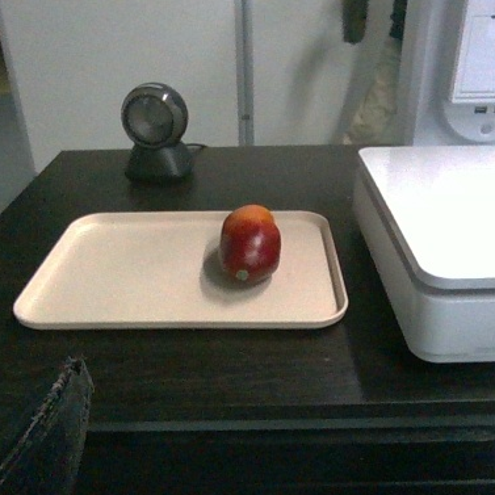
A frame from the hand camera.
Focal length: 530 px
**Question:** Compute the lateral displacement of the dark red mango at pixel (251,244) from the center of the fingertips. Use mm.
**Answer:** 13 millimeters to the left.

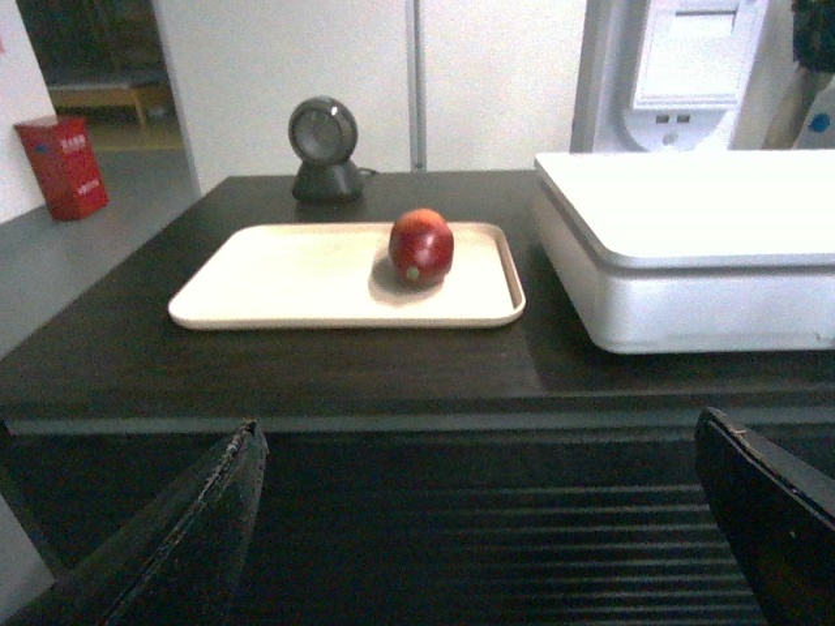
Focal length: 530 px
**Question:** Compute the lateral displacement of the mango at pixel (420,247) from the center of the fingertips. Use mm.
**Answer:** 16 millimeters to the left.

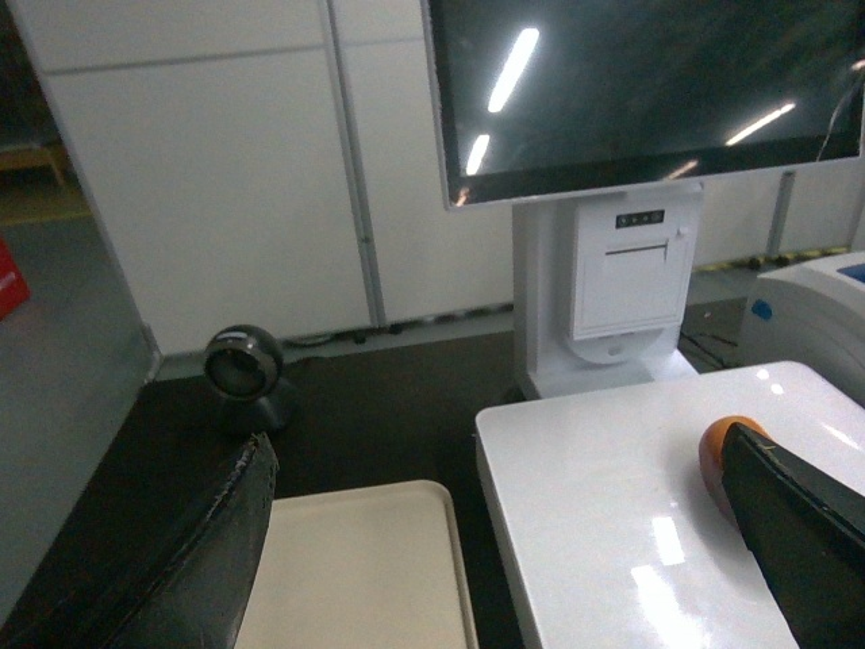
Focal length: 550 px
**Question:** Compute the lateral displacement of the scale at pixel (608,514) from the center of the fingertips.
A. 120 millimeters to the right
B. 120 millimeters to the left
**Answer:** A

